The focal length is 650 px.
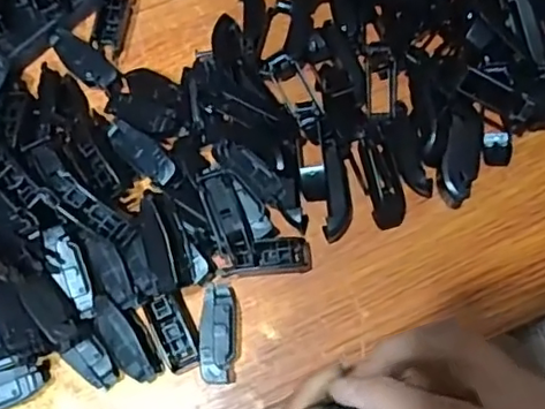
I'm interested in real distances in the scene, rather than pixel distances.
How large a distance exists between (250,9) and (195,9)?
0.130 feet

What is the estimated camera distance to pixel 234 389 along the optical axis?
1.099 ft

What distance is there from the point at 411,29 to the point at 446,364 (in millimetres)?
209

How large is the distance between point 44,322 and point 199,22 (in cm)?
20.5

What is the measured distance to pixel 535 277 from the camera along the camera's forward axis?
349mm

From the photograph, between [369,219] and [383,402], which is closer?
[383,402]

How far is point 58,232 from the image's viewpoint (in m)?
0.336

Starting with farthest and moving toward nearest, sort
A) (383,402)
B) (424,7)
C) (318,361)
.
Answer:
(424,7), (318,361), (383,402)

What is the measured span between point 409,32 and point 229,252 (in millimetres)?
165

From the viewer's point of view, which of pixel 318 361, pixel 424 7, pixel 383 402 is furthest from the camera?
pixel 424 7

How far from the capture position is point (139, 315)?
0.336 m

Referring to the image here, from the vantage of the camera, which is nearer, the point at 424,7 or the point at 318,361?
the point at 318,361

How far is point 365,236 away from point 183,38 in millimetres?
166

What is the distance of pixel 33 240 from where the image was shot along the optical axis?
32.9 cm

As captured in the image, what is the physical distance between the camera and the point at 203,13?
409 millimetres

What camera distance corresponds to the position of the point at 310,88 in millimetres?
388

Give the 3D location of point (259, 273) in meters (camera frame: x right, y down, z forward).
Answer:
(-0.007, 0.037, 0.349)

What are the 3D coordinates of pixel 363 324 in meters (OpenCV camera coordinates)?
(0.048, 0.063, 0.345)

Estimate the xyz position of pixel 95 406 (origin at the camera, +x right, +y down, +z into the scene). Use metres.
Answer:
(-0.089, 0.101, 0.332)

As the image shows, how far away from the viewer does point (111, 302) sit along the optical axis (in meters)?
0.332

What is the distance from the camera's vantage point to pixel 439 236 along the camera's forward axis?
35.8 centimetres

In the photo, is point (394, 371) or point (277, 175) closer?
point (394, 371)

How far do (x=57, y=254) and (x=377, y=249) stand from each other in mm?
168
